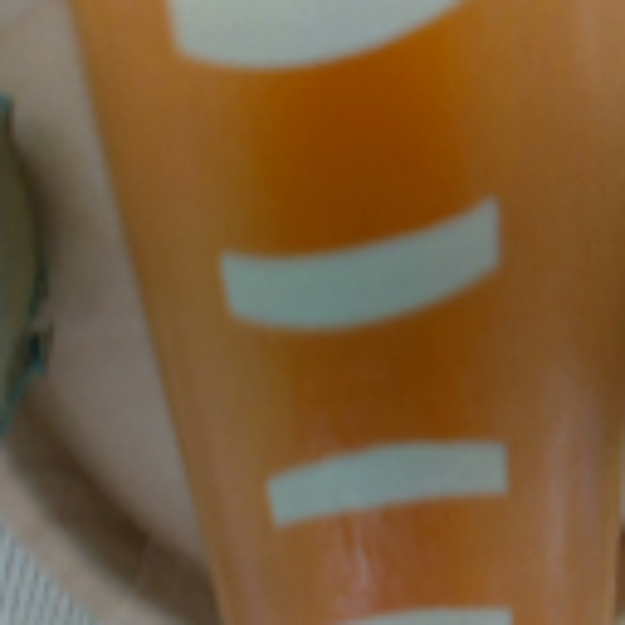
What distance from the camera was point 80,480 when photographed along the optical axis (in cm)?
8.4

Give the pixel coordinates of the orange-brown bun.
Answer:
(344,319)
